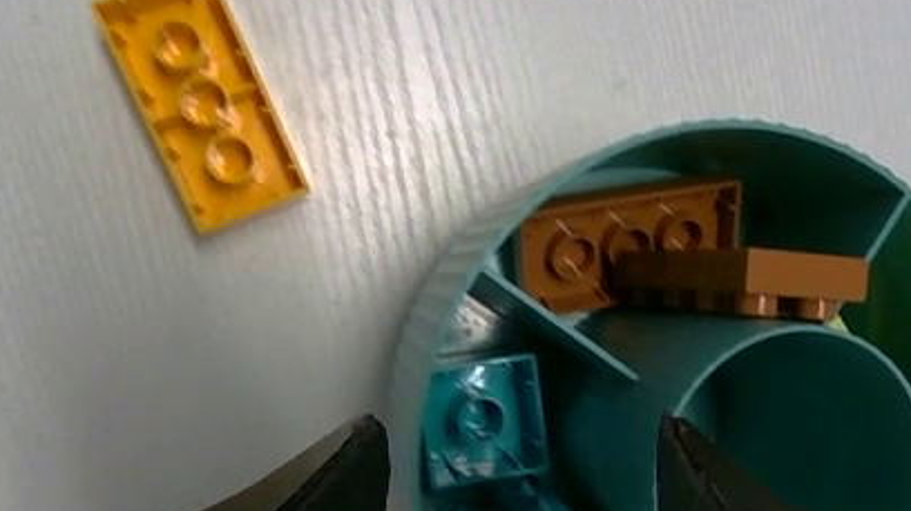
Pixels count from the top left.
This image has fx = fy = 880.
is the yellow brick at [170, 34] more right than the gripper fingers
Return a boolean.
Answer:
false
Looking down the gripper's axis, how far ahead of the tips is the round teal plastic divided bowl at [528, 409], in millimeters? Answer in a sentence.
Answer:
For the fingertips to be even with the round teal plastic divided bowl at [528, 409], the arm must advance 50 millimeters.
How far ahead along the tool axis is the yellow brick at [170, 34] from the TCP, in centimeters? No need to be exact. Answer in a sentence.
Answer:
Along where the gripper points, the separation between its tips and the yellow brick at [170, 34] is 13 centimeters.
